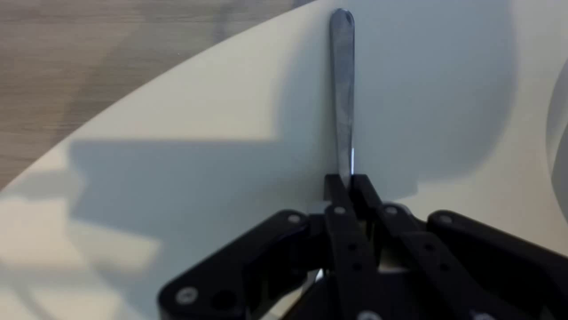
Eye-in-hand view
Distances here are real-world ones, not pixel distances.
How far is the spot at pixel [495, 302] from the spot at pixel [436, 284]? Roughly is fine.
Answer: 12 mm
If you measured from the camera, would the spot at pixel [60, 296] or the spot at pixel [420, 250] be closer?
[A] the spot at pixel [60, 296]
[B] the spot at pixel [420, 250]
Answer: B
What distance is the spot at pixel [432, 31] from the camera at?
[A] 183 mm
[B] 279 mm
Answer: A
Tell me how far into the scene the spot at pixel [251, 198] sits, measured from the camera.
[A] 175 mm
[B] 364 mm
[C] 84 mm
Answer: A
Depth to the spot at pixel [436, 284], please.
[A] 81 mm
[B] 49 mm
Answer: A
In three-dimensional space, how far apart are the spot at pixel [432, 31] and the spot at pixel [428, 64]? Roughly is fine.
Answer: 19 mm
